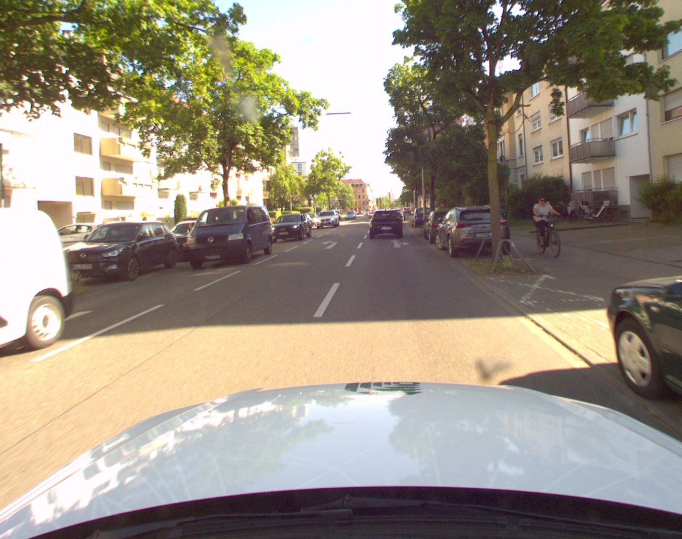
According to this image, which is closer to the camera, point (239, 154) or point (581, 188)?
point (239, 154)

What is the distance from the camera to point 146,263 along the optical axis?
553 inches

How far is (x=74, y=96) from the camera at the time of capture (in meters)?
9.20

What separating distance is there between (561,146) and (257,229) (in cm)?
2580

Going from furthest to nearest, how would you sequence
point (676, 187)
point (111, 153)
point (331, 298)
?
point (111, 153) > point (676, 187) > point (331, 298)

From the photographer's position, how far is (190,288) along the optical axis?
410 inches

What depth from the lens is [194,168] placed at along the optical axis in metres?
22.7

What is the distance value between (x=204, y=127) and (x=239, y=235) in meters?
6.69

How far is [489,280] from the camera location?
9.43m

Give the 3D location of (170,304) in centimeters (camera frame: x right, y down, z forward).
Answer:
(-302, 57, 867)

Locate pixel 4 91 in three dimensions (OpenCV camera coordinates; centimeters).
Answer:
(-563, -298, 786)

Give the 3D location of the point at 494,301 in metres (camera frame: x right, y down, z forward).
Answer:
(2.50, 0.50, 7.42)

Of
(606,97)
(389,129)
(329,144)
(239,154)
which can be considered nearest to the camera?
(606,97)

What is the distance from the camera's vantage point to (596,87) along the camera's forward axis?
8.75 meters

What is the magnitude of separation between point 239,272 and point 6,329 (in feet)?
24.2

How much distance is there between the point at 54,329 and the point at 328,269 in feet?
22.2

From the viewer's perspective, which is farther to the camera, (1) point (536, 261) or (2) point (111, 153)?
(2) point (111, 153)

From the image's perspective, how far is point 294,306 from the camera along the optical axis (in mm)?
7733

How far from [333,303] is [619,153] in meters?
22.9

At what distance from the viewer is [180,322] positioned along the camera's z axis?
6.89m

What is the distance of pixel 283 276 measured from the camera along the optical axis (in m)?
11.0

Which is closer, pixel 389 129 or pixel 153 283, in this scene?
pixel 153 283

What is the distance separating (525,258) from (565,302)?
5.51 m
